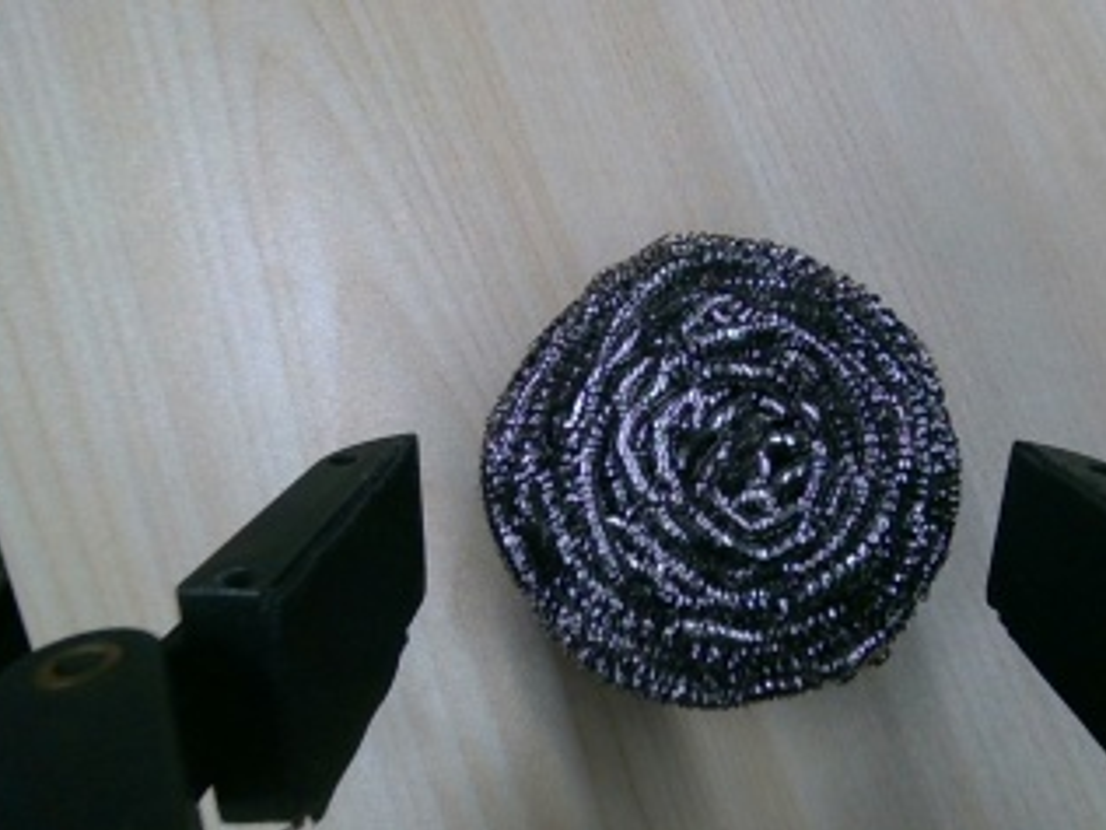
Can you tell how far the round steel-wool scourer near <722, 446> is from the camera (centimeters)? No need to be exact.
9cm
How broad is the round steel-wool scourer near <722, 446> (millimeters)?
57mm
